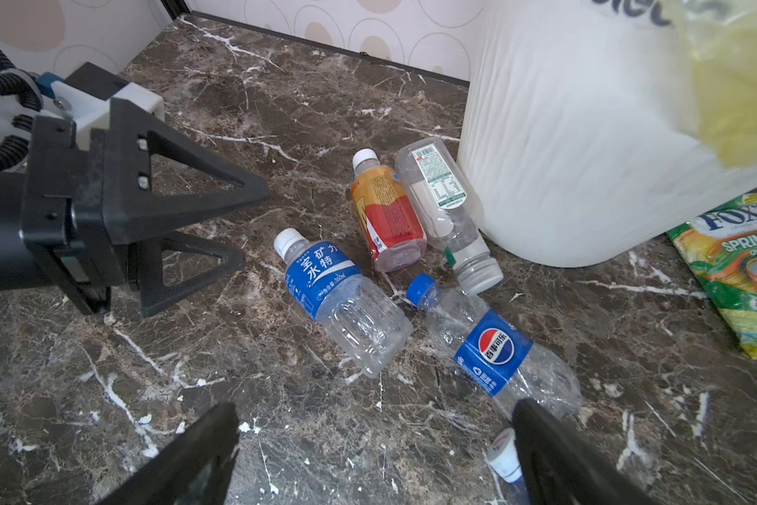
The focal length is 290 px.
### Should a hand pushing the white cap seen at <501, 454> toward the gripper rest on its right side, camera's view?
Yes.

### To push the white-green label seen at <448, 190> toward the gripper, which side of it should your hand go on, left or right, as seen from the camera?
Right.

